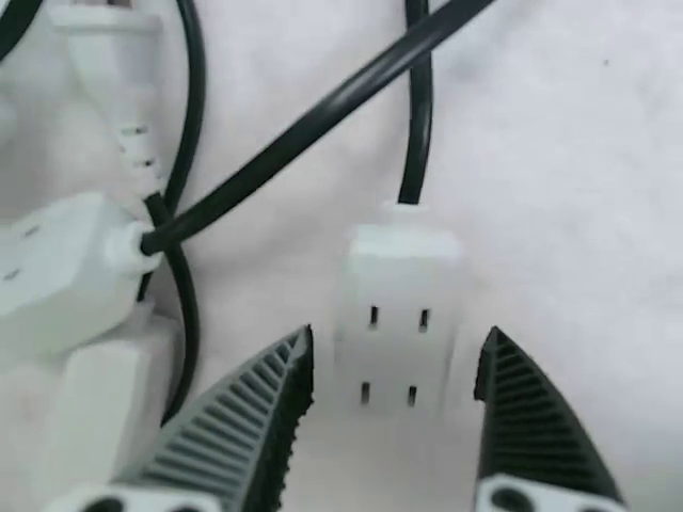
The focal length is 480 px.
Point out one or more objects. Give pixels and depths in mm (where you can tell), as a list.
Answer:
- black cord [416, 117]
- white rectangular plastic outlet block [397, 267]: 99 mm

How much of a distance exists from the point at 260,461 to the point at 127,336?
0.052 metres

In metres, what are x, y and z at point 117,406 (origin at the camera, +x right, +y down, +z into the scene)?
(-0.054, 0.034, 0.115)

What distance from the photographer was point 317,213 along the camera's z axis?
0.412 feet

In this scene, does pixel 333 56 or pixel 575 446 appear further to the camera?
pixel 333 56

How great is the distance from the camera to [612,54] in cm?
10.9

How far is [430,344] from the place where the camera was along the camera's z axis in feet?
0.360

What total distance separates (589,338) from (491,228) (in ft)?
0.149

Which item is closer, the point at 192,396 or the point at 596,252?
the point at 596,252

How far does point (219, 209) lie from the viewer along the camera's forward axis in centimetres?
9.5

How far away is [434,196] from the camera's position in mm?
123

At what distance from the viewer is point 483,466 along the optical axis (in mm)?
84

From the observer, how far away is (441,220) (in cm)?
12.5

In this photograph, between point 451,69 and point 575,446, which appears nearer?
point 575,446

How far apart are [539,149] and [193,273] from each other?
95 millimetres

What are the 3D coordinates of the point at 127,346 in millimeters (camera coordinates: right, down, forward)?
(-51, 20, 115)

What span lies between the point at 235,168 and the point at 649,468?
15.9 centimetres

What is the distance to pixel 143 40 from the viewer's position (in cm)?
10.5
